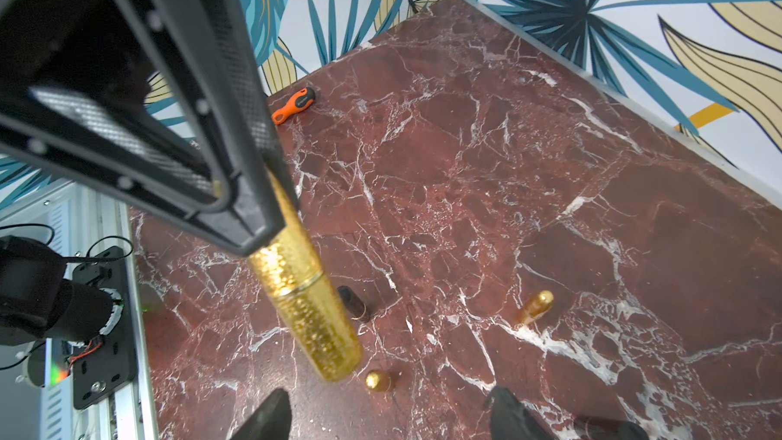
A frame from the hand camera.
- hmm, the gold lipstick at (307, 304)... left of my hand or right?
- Left.
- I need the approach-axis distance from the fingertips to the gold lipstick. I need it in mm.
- About 9 millimetres.
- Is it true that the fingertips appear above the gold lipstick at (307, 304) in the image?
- No.
